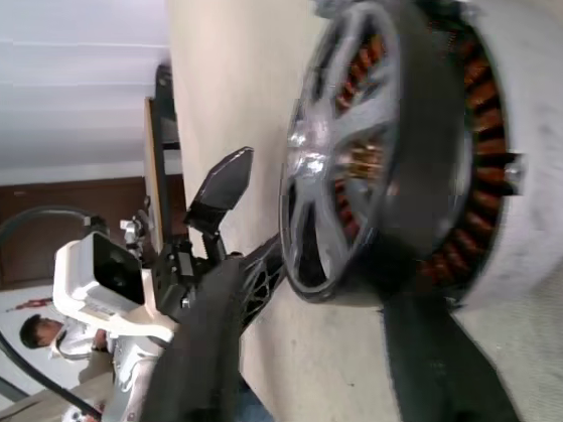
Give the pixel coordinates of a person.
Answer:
(44, 332)

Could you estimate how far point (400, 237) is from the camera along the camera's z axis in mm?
71

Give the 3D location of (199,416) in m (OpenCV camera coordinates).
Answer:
(-0.012, 0.029, 0.056)

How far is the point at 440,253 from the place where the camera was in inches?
3.33

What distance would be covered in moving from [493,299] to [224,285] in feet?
0.193

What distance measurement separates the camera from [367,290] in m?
0.077

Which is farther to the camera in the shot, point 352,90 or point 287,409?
point 287,409

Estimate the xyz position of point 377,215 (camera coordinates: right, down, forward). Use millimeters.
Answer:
(17, 1, 70)

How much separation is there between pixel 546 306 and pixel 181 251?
19.1 centimetres

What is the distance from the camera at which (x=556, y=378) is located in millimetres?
95

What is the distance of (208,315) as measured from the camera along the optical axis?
7.3 centimetres

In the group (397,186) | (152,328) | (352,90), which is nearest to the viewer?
(397,186)

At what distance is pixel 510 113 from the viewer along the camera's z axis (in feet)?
0.268

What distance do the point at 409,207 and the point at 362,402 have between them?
140 mm

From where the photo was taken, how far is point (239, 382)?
0.219 feet

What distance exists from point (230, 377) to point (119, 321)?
0.177 meters

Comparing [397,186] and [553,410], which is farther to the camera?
[553,410]

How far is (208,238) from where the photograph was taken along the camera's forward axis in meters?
0.269
